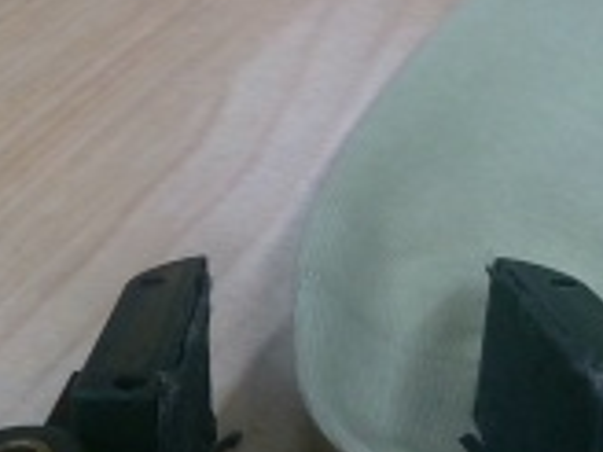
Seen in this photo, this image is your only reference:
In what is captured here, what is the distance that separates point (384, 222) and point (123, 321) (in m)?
0.04

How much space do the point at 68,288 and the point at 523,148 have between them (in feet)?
0.23

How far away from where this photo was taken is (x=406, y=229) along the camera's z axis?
10.5 centimetres

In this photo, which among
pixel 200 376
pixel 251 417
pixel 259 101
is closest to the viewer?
pixel 200 376

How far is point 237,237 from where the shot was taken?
0.408 feet

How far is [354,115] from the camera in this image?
13.4 cm

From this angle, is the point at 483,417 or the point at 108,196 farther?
the point at 108,196

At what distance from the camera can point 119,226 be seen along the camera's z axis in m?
0.13

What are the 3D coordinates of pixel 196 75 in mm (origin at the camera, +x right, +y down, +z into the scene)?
(-18, -26, 140)

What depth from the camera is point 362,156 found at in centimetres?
11.2

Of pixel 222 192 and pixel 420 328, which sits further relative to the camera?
pixel 222 192

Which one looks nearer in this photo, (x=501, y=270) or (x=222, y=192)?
(x=501, y=270)

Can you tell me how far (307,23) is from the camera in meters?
0.14

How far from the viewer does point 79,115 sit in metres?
0.14

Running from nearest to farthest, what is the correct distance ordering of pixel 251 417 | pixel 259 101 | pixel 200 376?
pixel 200 376 < pixel 251 417 < pixel 259 101

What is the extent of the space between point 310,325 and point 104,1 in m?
0.08

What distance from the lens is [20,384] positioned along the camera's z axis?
0.11 meters

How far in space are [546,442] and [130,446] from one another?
41 mm

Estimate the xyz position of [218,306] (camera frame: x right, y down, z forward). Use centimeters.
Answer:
(-1.2, 1.2, 11.9)

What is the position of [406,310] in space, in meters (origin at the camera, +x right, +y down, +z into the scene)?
(0.013, 0.011, 0.100)

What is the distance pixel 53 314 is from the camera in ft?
0.39
